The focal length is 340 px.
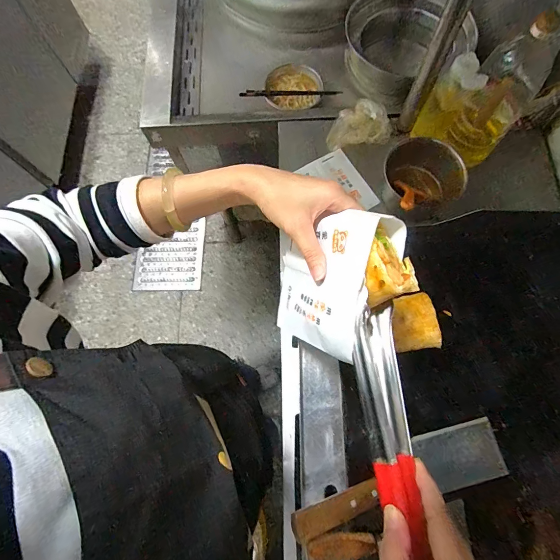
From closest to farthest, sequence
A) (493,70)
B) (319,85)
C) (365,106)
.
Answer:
(493,70), (365,106), (319,85)

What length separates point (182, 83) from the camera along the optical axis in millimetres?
884

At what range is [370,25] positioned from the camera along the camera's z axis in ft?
2.919

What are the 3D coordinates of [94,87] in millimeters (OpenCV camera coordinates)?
(-931, -969, 1724)

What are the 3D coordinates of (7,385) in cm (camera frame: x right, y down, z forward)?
(-15.8, 6.1, 20.3)

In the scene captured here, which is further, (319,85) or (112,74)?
(112,74)

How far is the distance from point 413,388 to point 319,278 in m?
0.288

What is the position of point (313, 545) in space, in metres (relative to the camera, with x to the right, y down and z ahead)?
(0.040, 0.309, 0.402)

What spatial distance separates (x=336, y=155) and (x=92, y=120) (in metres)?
1.554

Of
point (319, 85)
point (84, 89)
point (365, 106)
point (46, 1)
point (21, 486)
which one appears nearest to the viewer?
point (21, 486)

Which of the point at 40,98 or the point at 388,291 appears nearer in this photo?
the point at 388,291

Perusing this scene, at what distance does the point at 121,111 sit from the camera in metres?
1.734

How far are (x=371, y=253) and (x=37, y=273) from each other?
28.1 cm

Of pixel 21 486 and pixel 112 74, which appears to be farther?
pixel 112 74

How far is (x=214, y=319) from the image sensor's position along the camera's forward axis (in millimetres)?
1439

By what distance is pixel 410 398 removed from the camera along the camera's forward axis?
487 mm

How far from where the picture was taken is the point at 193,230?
1551mm

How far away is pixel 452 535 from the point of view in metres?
0.210

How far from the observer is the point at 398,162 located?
0.694 m

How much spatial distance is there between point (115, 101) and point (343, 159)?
1.521 m

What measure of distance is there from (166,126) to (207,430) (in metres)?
0.698

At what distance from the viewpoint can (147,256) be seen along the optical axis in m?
1.520
